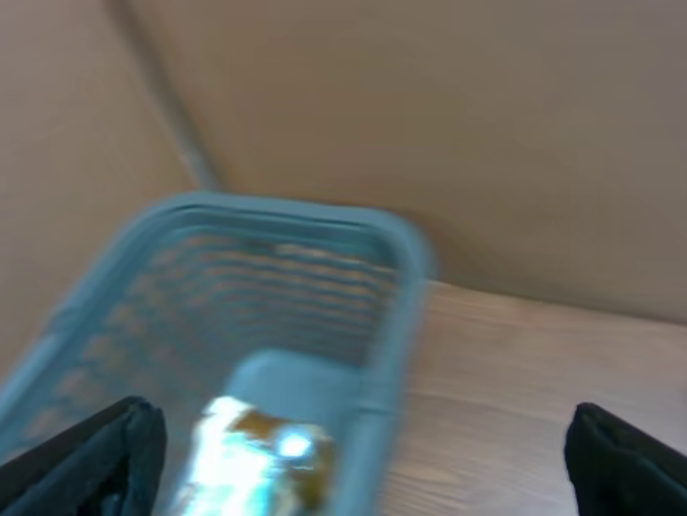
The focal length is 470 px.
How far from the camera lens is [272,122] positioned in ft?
1.941

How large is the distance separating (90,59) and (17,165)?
0.534 ft

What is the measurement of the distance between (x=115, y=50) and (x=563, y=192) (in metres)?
0.588

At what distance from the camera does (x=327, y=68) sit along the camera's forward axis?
49.7 centimetres

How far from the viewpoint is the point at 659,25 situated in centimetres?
34.5

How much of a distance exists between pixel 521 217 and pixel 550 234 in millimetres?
41

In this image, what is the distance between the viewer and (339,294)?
47.9 centimetres

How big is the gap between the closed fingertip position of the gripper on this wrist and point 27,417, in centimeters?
37.3

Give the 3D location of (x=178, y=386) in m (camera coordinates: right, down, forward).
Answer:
(-0.180, 0.140, 0.514)

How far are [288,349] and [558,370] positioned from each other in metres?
0.343

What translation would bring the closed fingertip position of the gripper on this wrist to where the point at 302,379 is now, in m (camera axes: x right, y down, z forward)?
(-0.054, 0.120, 0.499)

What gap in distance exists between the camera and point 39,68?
54.3 cm

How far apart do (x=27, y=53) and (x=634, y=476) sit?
662 mm

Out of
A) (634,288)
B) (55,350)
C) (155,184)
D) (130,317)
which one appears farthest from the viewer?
(155,184)

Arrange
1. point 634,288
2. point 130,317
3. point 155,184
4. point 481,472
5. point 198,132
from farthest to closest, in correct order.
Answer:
point 155,184
point 198,132
point 634,288
point 481,472
point 130,317

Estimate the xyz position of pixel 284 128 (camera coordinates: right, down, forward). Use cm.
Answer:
(-7.5, -16.4, 59.2)

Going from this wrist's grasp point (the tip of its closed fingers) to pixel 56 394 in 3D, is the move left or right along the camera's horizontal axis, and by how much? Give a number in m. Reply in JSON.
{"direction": "left", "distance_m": 0.235}

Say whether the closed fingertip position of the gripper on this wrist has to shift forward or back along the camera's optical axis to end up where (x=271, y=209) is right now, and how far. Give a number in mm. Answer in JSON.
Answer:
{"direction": "forward", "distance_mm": 334}

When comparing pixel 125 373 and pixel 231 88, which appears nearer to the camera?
pixel 125 373

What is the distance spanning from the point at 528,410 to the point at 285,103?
18.37 inches

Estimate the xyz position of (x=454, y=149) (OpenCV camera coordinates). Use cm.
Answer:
(12.4, -12.0, 51.4)

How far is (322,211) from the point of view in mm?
415

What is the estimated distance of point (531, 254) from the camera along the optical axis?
58.6 centimetres

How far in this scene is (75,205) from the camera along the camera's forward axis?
2.011 feet

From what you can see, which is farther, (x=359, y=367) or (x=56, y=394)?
(x=359, y=367)

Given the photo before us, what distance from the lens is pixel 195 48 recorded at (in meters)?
0.550

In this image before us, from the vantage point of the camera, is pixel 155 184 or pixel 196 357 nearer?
pixel 196 357
